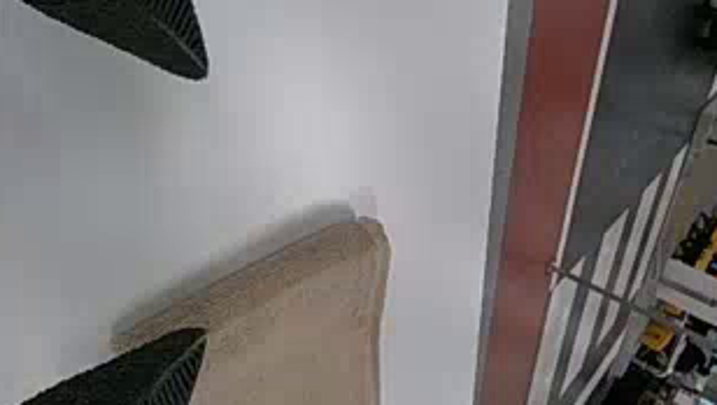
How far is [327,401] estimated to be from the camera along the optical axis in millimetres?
375

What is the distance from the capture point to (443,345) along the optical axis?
1.837 feet

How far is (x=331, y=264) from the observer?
32.1cm

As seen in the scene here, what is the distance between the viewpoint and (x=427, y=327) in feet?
1.701

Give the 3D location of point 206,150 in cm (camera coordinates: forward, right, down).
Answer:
(27.1, -7.9, -2.7)

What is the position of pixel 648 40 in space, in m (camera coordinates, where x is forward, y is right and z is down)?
(3.243, 1.971, -1.103)

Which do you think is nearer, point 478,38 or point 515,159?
point 478,38

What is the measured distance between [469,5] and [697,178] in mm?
8033

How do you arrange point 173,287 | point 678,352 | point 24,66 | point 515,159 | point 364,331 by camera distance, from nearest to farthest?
1. point 24,66
2. point 173,287
3. point 364,331
4. point 515,159
5. point 678,352

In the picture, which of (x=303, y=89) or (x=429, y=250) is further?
(x=429, y=250)

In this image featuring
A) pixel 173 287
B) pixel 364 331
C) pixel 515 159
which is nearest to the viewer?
pixel 173 287

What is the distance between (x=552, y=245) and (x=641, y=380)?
7.003 m

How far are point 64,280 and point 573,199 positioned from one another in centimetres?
339.6

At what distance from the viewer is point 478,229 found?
1.675 ft

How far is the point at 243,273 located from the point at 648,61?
3.921m

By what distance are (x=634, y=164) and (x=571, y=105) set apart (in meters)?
1.955

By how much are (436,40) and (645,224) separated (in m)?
6.048

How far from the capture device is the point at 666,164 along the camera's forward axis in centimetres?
522.2

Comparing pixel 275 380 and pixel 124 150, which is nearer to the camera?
pixel 124 150

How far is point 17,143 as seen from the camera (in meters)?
0.212

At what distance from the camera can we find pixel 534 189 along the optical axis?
2.707m

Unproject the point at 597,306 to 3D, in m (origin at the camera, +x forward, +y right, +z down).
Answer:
(5.100, 2.521, 1.097)

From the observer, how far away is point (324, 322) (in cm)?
33.8
